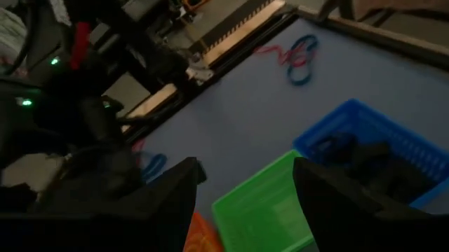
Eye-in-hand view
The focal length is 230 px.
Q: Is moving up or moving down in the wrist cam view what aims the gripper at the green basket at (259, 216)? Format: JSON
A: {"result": "down"}
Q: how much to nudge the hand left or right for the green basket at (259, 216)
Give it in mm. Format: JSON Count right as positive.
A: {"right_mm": 41}
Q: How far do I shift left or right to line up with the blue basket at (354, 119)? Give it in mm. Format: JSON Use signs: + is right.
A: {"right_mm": 182}
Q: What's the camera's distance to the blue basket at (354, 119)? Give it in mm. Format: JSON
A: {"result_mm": 344}
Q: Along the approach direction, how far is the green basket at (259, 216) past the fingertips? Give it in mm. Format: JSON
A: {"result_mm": 192}
